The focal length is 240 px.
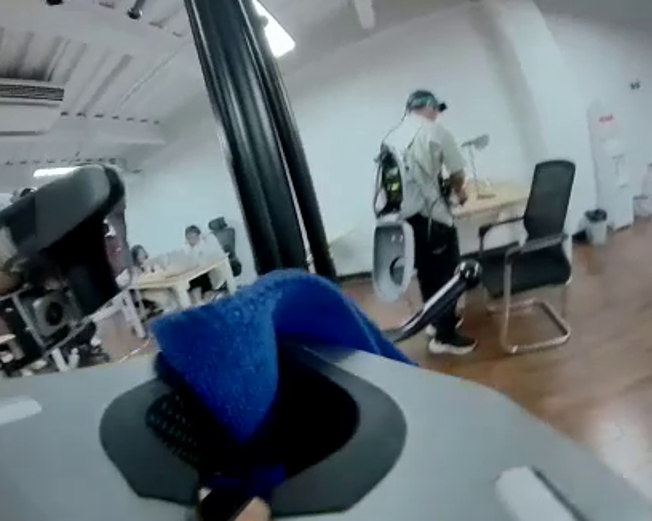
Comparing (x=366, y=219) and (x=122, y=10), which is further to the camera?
(x=366, y=219)

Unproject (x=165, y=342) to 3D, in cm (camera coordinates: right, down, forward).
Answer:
(-5.0, 2.9, 6.7)

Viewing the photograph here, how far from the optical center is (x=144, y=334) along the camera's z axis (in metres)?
2.373

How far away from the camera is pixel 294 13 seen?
1714 millimetres

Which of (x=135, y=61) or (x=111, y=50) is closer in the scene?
(x=111, y=50)

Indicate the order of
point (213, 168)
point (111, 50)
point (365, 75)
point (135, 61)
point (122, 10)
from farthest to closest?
point (213, 168)
point (365, 75)
point (135, 61)
point (111, 50)
point (122, 10)

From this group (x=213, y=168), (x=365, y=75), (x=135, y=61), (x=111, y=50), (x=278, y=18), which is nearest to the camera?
(x=111, y=50)

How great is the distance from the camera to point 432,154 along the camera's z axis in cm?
125.2

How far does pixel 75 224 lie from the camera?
0.095 m

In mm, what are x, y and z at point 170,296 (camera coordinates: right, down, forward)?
(-1708, 466, 2361)

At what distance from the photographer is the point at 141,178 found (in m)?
3.340

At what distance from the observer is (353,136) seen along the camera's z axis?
2520mm

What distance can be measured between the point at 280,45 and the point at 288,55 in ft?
3.247

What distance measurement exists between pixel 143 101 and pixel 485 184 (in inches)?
162.97

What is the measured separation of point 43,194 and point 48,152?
4.536 metres

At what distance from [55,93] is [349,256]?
11.791ft

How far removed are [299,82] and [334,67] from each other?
44.4 cm

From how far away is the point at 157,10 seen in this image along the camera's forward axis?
0.976m

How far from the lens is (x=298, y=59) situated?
7.350 feet

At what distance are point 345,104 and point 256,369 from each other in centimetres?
290.7

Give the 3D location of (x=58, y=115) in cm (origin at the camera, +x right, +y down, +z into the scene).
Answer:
(-252.6, -133.5, 113.6)

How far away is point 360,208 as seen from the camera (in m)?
2.813

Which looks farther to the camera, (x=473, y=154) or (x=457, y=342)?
(x=473, y=154)
